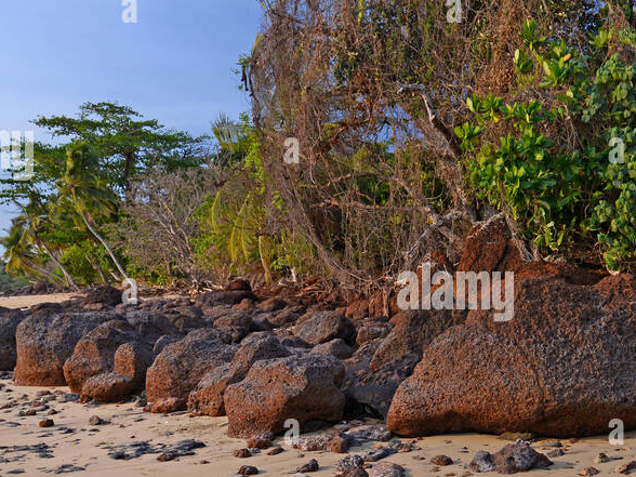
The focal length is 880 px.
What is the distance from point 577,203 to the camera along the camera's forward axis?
10337 mm

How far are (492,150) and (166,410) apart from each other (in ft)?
16.0

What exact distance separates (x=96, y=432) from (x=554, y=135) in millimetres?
6245

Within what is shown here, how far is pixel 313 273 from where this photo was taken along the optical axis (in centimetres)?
1686

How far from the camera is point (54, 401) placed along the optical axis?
358 inches

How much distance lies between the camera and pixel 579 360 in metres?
5.64

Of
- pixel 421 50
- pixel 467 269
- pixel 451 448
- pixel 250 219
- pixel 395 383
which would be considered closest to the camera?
pixel 451 448

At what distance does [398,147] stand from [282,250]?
5.78 m

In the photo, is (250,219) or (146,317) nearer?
(146,317)

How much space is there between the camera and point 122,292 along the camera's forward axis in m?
20.5

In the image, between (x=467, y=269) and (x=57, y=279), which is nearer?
(x=467, y=269)

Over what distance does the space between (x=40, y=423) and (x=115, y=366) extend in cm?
140

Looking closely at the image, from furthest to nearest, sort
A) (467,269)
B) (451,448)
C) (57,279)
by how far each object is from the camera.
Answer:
(57,279), (467,269), (451,448)

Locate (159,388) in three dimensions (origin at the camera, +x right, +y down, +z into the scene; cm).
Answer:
(-138, 134, 798)

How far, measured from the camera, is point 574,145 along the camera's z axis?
10300mm

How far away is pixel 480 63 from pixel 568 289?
6552 millimetres

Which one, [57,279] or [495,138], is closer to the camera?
[495,138]

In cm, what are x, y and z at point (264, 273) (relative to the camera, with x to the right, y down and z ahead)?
(-117, 80, 2030)

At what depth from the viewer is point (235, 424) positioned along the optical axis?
21.6 feet

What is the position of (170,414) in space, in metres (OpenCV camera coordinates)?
(-1.26, 1.53, 7.77)

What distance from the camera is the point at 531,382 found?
5.63 metres

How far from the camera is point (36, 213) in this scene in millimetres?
38126

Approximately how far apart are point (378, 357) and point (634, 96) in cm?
435
